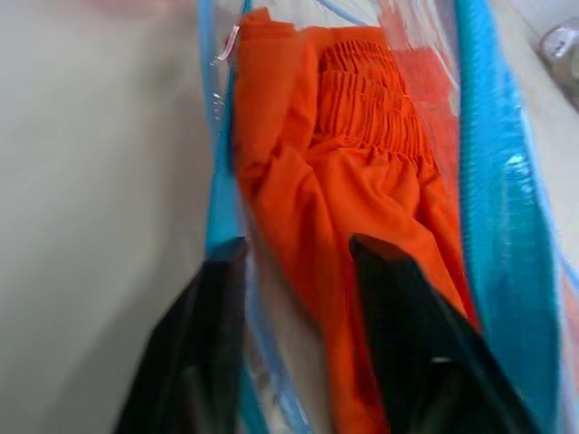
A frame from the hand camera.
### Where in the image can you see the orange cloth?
<362, 173>

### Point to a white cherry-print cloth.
Not found.

